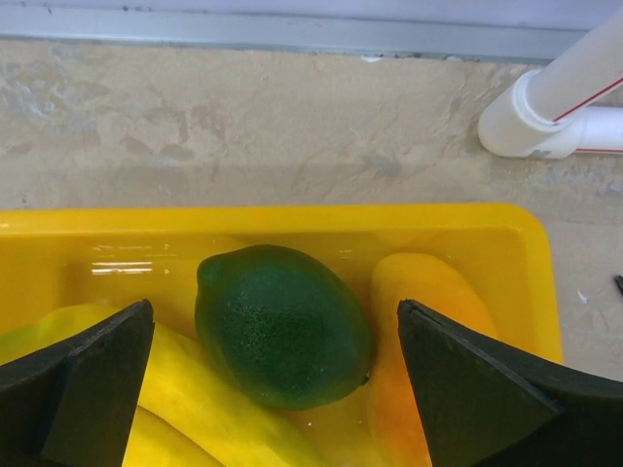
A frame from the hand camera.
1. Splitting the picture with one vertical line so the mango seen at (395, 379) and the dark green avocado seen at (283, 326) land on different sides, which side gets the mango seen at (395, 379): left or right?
Right
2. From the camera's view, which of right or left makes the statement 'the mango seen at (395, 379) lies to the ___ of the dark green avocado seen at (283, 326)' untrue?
Left
